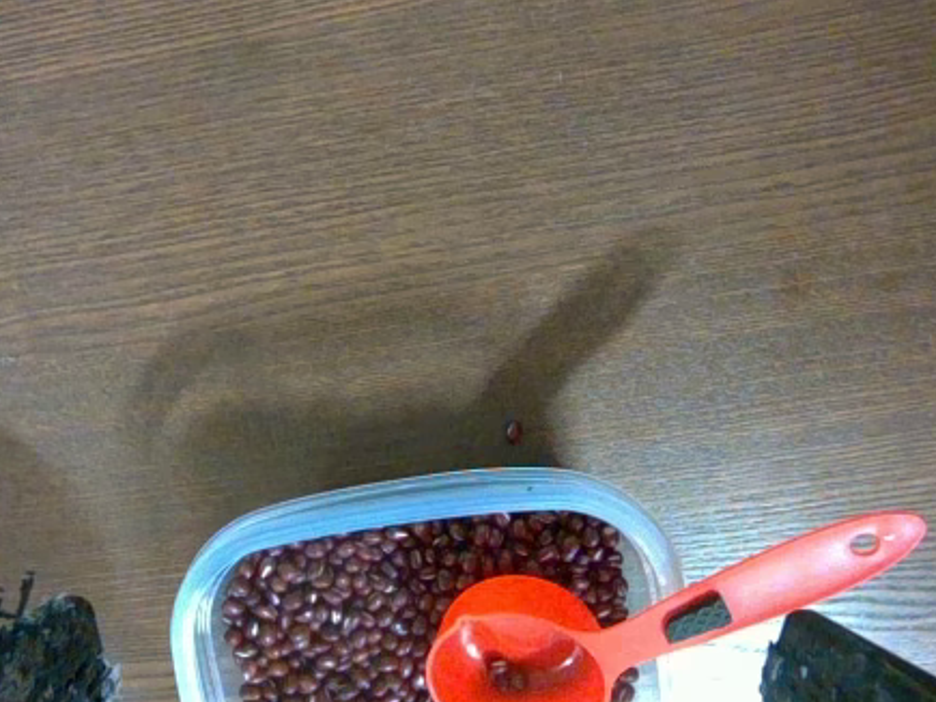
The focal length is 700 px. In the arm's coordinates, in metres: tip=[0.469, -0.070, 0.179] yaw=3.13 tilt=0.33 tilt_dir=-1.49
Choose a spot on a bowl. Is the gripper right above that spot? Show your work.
Bowl: pixel (480, 492)
Spot straight below the gripper: (461, 424)
Error right in the image ≈ 0.006 m
Error up in the image ≈ -0.009 m
Image right, in the arm's axes = (cos(yaw), sin(yaw)) = (cos(3.13), sin(3.13)) = (-1.000, 0.012)
Image up, in the arm's axes = (-sin(yaw), cos(yaw)) = (-0.012, -1.000)
Move = error right × image right + error up × image up = 0.006 × (-1.000, 0.012) + (-0.009) × (-0.012, -1.000) = (-0.006, 0.009) m
Target = tip + move = (0.469, -0.070) + (-0.006, 0.009) = (0.463, -0.061) m
Distance to move = √((-0.006)² + 0.009²) = 0.011 m
Lined up (within 0.02 m)? 0.011 < 0.02, so yes
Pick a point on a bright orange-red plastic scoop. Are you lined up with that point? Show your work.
Bright orange-red plastic scoop: pixel (515, 621)
Spot straight below the gripper: (461, 424)
Error right in the image ≈ 0.020 m
Error up in the image ≈ -0.061 m
Image right, in the arm's axes = (cos(yaw), sin(yaw)) = (cos(3.13), sin(3.13)) = (-1.000, 0.012)
Image up, in the arm's axes = (-sin(yaw), cos(yaw)) = (-0.012, -1.000)
Move = error right × image right + error up × image up = 0.020 × (-1.000, 0.012) + (-0.061) × (-0.012, -1.000) = (-0.019, 0.061) m
Target = tip + move = (0.469, -0.070) + (-0.019, 0.061) = (0.450, -0.009) m
Distance to move = √((-0.019)² + 0.061²) = 0.064 m
Lined up (within 0.02 m)? 0.064 ≥ 0.02, so no
